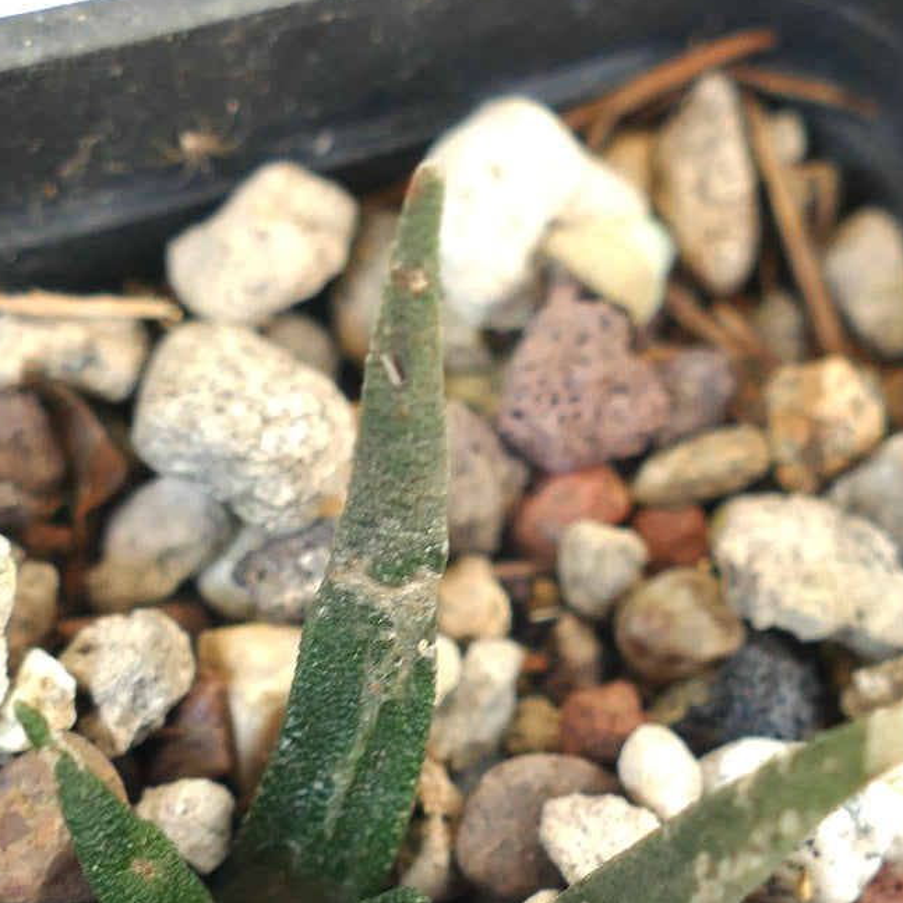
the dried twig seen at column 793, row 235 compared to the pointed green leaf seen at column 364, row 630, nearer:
pointed green leaf
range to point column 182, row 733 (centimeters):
9.8
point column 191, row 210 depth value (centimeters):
10.8
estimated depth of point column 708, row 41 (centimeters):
11.7
